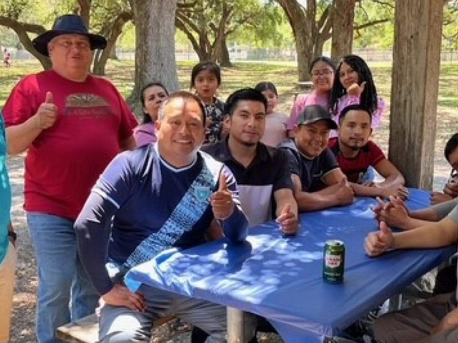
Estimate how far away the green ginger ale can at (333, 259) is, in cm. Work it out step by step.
Edge pixels: (334, 239), (333, 284)
Real size ≈ 18.3 cm
Size in pixels = √((334 − 333)² + (284 − 239)²) = 45 px
Focal length ≈ 620 px
Depth = focal length × real size ÷ size in pixels = 620 × 18.3 ÷ 45 = 252.1 cm
